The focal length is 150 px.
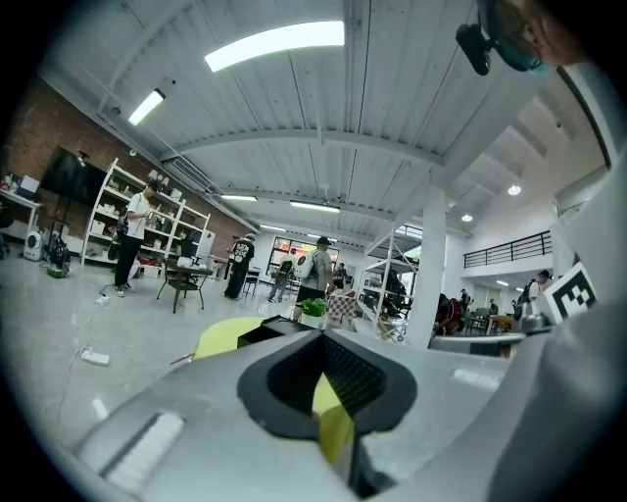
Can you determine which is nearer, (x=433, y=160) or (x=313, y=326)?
(x=313, y=326)

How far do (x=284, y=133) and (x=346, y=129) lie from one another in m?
0.818

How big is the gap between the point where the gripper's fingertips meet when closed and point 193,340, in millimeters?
1819

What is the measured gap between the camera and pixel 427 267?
156.2cm

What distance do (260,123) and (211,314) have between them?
9.351 ft

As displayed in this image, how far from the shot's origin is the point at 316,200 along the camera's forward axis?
3409 millimetres

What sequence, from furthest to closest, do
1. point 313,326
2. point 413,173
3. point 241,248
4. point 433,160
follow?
point 241,248 → point 413,173 → point 433,160 → point 313,326

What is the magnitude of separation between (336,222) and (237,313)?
3440mm

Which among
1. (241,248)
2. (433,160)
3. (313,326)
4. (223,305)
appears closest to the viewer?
(313,326)

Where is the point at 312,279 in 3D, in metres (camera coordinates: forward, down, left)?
(2.210, 0.380, 0.073)

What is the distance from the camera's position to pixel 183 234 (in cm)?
309.9

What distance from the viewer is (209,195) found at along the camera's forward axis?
11.978ft

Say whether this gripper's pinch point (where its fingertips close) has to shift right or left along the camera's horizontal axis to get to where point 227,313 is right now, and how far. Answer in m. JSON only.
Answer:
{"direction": "left", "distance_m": 1.468}

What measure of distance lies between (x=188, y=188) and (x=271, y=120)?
3.335 meters

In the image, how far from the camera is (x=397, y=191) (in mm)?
2399

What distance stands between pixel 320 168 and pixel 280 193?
1530 millimetres

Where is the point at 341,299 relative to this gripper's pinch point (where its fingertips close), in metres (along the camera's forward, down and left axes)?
(2.169, 0.659, -0.382)

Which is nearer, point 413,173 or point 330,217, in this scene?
point 413,173

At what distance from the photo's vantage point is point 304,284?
88.62 inches

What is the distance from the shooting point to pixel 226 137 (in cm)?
178.3

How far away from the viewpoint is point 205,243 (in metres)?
3.801

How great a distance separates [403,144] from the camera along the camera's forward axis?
143.1 centimetres

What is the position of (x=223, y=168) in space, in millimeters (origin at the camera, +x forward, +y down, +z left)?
(2746, -1971, 2110)

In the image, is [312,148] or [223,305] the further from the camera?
[223,305]

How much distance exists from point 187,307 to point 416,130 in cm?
379.7

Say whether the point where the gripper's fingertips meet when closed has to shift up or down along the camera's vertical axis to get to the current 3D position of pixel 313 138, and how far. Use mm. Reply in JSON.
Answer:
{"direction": "up", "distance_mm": 1534}

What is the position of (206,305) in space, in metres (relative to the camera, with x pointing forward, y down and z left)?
(2.066, 0.847, 1.851)
